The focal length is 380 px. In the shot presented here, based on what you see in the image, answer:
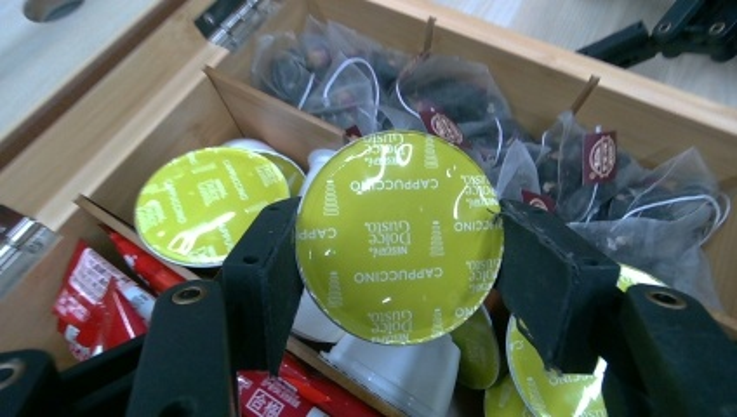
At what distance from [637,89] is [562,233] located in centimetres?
10.1

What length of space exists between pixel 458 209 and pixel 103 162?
134 mm

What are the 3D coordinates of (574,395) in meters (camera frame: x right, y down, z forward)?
(0.058, 0.053, 0.105)

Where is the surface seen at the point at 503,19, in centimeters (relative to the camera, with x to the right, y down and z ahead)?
(9.5, -13.3, 26.4)

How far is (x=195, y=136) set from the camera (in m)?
0.166

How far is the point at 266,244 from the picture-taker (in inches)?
2.97

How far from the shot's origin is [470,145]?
0.518 ft

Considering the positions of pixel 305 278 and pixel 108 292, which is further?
pixel 108 292

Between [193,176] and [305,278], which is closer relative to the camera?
[305,278]

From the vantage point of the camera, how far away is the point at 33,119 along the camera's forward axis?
0.133 metres

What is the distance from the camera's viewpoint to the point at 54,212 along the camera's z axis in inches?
5.26

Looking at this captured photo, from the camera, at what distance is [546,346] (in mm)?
75

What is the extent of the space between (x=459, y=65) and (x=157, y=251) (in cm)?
13.3

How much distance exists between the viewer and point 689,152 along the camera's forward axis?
0.139m

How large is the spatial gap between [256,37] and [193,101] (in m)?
0.042

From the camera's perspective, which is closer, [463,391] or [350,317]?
[350,317]

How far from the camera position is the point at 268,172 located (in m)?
0.146

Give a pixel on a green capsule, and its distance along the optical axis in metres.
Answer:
[400, 237], 0.082 metres
